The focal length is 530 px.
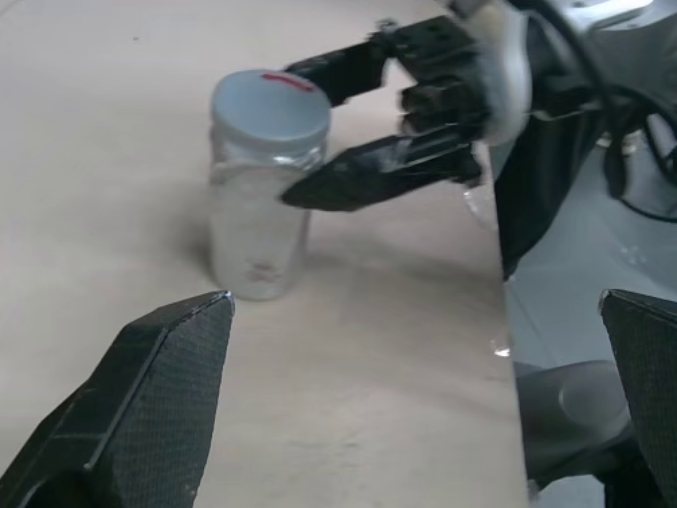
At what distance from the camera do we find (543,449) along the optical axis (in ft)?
1.509

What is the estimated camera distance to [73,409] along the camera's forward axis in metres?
0.063

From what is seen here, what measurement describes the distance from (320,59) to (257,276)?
114mm

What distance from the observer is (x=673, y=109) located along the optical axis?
10.34 inches

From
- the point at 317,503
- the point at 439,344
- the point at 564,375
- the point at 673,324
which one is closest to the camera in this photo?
the point at 673,324

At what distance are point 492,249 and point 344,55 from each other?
15.3 centimetres

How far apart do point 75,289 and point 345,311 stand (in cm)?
13.4

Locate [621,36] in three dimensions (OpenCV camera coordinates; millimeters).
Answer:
(125, -96, 230)

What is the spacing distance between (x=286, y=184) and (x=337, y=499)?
0.135 metres

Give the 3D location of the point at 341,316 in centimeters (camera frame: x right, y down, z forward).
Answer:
(0.2, 3.3, 28.2)

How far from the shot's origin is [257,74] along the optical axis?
234mm

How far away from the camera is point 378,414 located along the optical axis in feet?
0.812

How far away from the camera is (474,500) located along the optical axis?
22.8cm

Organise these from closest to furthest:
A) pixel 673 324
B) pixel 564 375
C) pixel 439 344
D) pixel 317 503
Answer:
pixel 673 324 → pixel 317 503 → pixel 439 344 → pixel 564 375

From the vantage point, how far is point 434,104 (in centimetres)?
23.1

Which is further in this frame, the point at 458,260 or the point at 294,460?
the point at 458,260

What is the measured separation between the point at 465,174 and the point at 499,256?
0.120m

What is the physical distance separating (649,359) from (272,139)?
0.538ft

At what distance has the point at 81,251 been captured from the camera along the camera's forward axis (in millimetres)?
278

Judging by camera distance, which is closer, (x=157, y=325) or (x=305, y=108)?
(x=157, y=325)

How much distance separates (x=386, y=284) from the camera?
30.2cm

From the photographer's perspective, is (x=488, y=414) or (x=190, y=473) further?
(x=488, y=414)

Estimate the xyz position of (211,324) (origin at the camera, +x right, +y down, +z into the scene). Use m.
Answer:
(-0.021, 0.012, 0.089)
